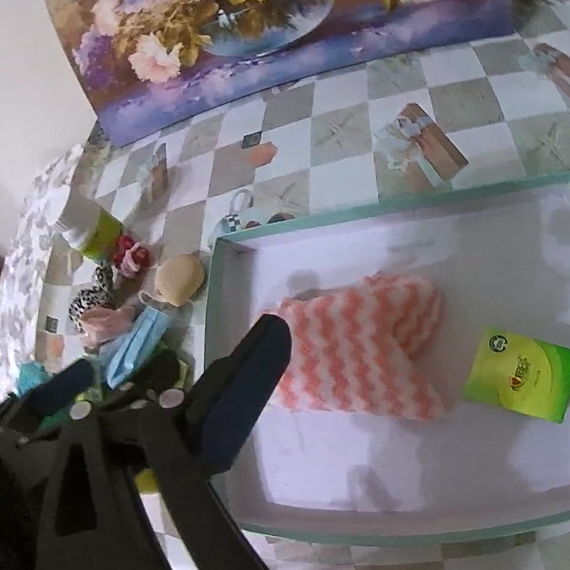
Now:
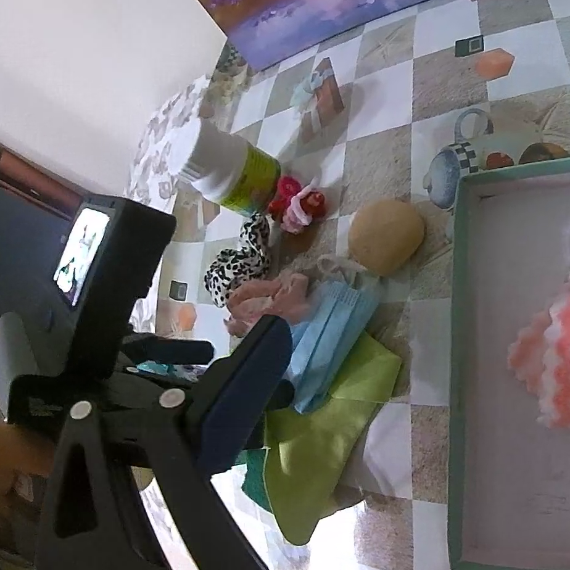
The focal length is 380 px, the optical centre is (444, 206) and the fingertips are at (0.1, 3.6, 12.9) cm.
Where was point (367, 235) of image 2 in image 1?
[168, 278]
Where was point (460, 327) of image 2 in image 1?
[211, 337]
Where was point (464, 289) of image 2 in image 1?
[215, 316]
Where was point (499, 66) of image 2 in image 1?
[267, 156]
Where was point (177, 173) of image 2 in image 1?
[52, 227]
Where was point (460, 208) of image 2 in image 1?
[216, 259]
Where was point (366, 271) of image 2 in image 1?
[169, 304]
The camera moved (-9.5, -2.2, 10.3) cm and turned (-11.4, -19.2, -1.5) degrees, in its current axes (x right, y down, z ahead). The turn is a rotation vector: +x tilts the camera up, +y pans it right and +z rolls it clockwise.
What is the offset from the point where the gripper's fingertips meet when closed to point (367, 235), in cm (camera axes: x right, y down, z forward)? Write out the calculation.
Same point in image 1: (168, 278)
Lens distortion: too large to triangulate
Depth by eye ~ 24.0 cm
Right of the camera = (x - centre x) * depth / focal length = (367 - 444) * 24.0 / 380 = -4.9 cm
Down from the camera = (y - centre y) * depth / focal length = (235 - 206) * 24.0 / 380 = 1.8 cm
From the fingertips = (right, down, depth) - fingertips = (-4.9, 1.8, 24.0) - (0.1, 3.6, 12.9) = (-5.0, -1.8, 11.1) cm
Between the fingers? no
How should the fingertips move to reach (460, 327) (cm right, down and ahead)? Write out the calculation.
Same point in image 1: (211, 337)
Lens distortion: too large to triangulate
Depth by eye ~ 19.1 cm
Right of the camera ~ 0.8 cm
Down from the camera ~ 6.3 cm
From the fingertips = (right, down, depth) - fingertips = (0.8, 6.3, 19.1) - (0.1, 3.6, 12.9) = (0.7, 2.7, 6.2) cm
Between the fingers? no
